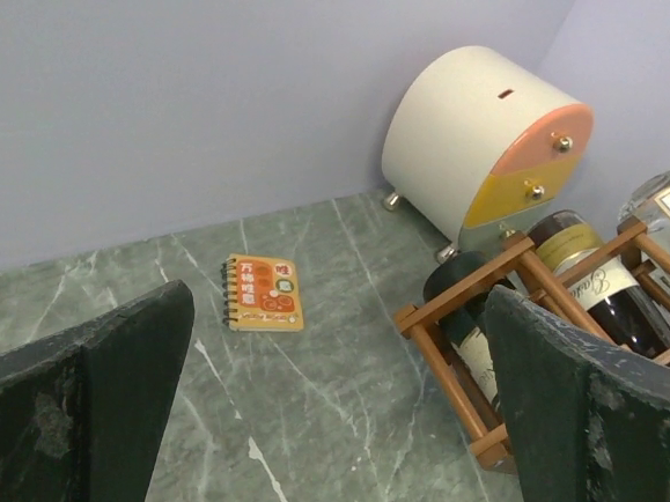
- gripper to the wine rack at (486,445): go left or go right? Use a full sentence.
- Relative to the gripper, the wine rack at (486,445) is on the right.
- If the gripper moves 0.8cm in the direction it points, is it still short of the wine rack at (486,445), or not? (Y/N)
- Y
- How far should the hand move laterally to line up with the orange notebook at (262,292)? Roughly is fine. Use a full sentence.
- The left/right gap between the gripper fingers and the orange notebook at (262,292) measures 10cm to the left.
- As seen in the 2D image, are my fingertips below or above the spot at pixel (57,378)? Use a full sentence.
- In the 2D image, the fingertips are above the spot at pixel (57,378).
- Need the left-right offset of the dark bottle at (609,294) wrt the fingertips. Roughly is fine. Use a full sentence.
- The lateral shift required before the jaws line up with the dark bottle at (609,294) is 24cm to the right.
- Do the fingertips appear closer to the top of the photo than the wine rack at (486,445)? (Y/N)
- Y.
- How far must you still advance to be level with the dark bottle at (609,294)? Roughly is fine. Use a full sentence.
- Along where the gripper points, the separation between its tips and the dark bottle at (609,294) is 17cm.
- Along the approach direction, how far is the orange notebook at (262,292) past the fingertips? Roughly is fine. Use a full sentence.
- In the gripper's forward direction, the gap from the tips to the orange notebook at (262,292) measures 22cm.
